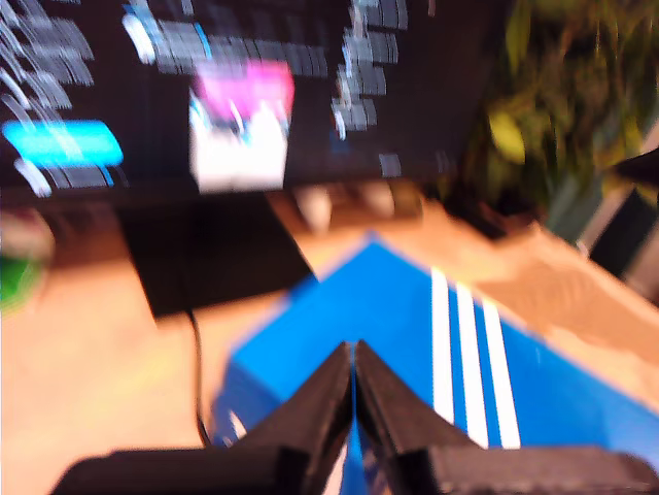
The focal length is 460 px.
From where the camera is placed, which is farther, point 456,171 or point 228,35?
point 456,171

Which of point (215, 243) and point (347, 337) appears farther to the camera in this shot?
point (215, 243)

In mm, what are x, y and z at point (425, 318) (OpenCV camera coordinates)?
(69, 50, 380)

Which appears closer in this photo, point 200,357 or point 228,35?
point 228,35

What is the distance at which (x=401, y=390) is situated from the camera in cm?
10.0

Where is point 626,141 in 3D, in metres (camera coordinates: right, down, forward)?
(0.403, -0.163, 0.661)

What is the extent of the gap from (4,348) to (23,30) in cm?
25.8

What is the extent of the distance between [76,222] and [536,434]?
497 millimetres

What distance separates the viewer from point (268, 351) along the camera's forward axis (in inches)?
12.47

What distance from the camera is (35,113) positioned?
31.8cm

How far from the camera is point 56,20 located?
0.296 meters

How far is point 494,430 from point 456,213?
1.615ft

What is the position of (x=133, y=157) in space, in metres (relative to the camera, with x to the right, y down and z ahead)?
(-0.164, -0.079, 0.370)

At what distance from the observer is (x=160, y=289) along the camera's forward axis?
18.96 inches

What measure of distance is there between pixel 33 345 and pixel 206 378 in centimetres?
14.8

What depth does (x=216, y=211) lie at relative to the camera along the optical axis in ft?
1.987

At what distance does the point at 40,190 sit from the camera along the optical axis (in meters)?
0.348

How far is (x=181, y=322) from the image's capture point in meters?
0.463

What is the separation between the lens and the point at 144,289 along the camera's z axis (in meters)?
0.477

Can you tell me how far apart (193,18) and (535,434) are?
1.236 ft

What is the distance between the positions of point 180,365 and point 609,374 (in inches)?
19.15

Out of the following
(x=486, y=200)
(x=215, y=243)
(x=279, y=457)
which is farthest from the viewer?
(x=486, y=200)

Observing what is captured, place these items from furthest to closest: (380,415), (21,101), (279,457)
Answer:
(21,101) → (380,415) → (279,457)
